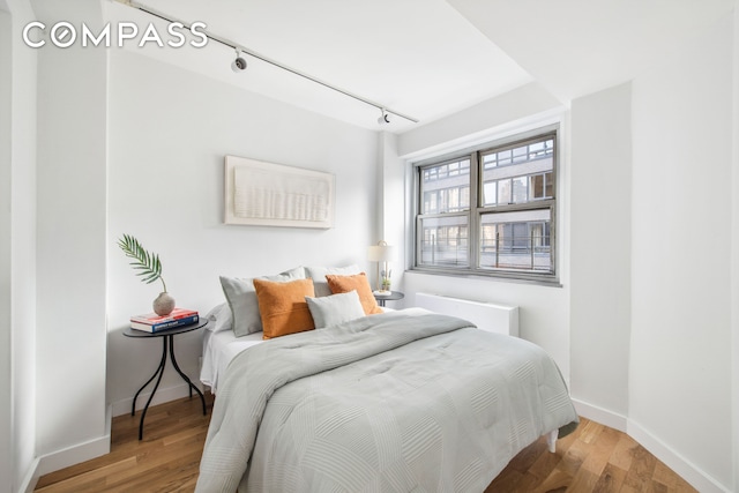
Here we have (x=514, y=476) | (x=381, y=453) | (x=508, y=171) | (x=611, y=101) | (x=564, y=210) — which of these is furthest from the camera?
(x=508, y=171)

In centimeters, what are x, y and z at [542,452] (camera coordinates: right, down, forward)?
(103, 123, 195)

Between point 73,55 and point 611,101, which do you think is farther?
point 611,101

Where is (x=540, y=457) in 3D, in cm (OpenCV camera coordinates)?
(100, 123, 190)

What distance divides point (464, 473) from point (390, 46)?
255 centimetres

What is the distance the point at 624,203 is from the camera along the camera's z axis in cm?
220

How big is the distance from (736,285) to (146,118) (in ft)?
12.1

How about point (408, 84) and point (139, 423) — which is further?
point (408, 84)

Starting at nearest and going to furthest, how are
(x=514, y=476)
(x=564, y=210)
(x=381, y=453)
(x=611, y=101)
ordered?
(x=381, y=453)
(x=514, y=476)
(x=611, y=101)
(x=564, y=210)

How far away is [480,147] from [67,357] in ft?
12.3

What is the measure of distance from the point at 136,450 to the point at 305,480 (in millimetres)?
1561

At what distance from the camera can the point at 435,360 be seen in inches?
67.1

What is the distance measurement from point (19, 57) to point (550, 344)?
3852mm

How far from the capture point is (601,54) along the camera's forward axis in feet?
6.21

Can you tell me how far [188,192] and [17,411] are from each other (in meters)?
1.68

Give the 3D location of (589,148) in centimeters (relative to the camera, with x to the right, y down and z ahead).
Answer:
(159, -71, 236)

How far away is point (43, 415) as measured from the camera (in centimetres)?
179

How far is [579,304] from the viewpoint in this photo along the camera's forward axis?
2412 mm

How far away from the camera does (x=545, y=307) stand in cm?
286

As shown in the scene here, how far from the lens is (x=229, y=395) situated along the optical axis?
155 cm

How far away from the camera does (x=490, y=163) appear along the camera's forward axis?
3486mm

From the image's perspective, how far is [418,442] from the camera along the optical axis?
3.79 ft
